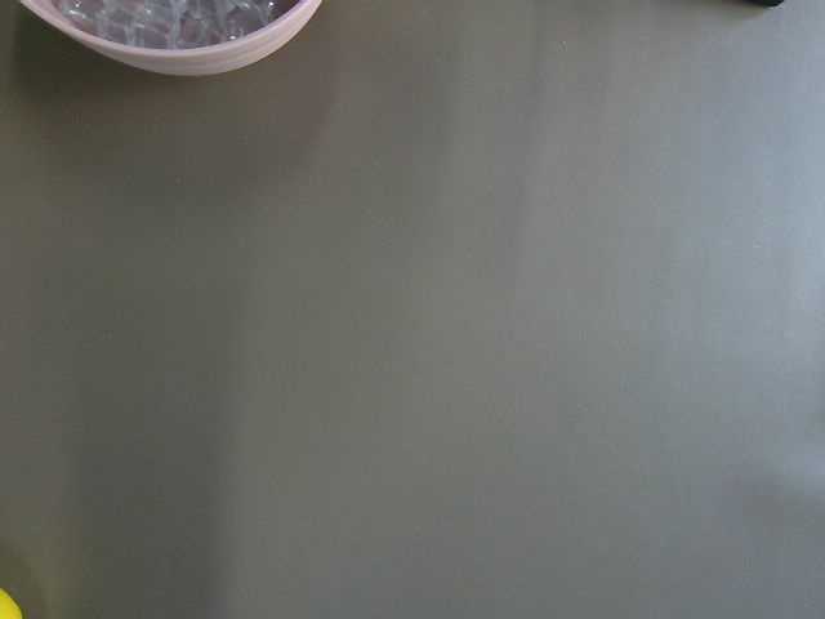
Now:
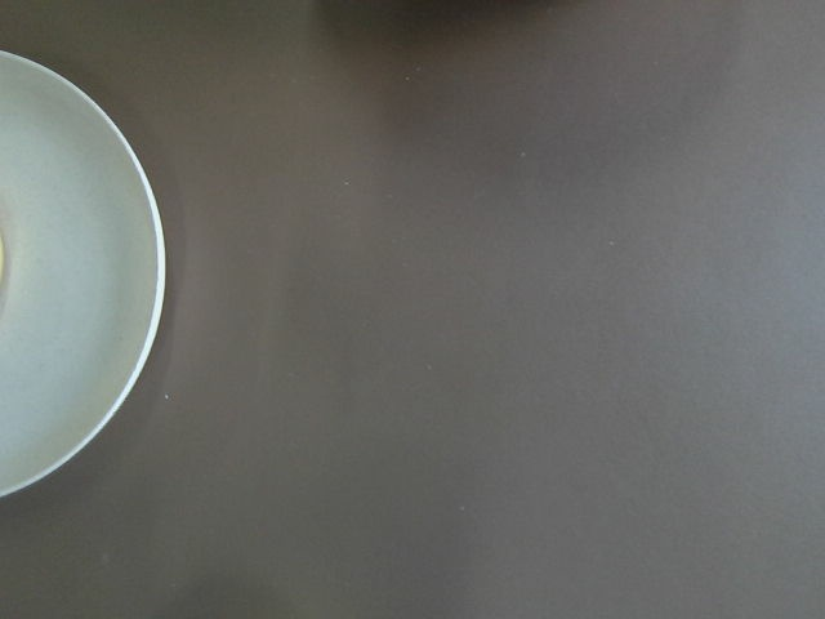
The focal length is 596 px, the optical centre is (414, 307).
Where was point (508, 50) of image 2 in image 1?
[165, 104]
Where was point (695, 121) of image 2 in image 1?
[303, 156]
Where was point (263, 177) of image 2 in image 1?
out of view
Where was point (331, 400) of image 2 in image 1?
[36, 366]
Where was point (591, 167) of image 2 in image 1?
[229, 188]
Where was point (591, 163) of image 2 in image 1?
[229, 186]
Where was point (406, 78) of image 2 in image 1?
[87, 124]
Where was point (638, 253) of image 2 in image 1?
[265, 249]
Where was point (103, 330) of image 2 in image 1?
out of view
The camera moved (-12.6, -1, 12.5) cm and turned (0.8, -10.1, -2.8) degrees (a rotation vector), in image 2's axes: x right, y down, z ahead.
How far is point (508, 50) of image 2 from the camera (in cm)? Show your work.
Same point in image 1: (165, 104)
Lens distortion: small
Without the rotation = (165, 104) rotated by (-0.8, 10.1, 2.8) degrees = (291, 115)
Parallax in x = 291 - 508 = -217 px
Pixels from centre = 291 - 414 = -123 px
Depth = (focal length · move right - pixels from centre · move ahead) / parallax = (596 · (-12.6) - (-123) · 12.5) / (-217) = (-7509.6 - (-1537.5)) / (-217) = -5972.1 / (-217) = 27.5 cm
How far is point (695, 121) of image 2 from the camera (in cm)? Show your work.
Same point in image 1: (303, 156)
Lens distortion: small
Without the rotation = (303, 156) rotated by (-0.8, 10.1, 2.8) degrees = (417, 165)
Parallax in x = 417 - 695 = -278 px
Pixels from centre = 417 - 414 = 3 px
Depth = (focal length · move right - pixels from centre · move ahead) / parallax = (596 · (-12.6) - 3 · 12.5) / (-278) = (-7509.6 - 37.5) / (-278) = -7547.1 / (-278) = 27.1 cm
